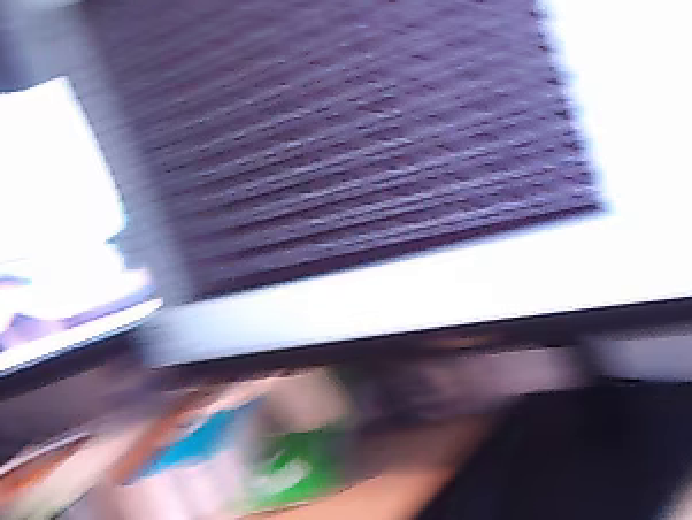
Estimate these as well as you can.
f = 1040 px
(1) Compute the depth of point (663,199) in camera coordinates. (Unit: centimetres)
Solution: 46.4 centimetres.
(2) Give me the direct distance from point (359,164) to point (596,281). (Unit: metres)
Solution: 0.143 metres.
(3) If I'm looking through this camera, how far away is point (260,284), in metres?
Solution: 0.645 metres.
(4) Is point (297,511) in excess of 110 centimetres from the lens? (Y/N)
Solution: N.
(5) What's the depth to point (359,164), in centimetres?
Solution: 56.2 centimetres.
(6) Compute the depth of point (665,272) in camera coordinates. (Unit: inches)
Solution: 18.7 inches.
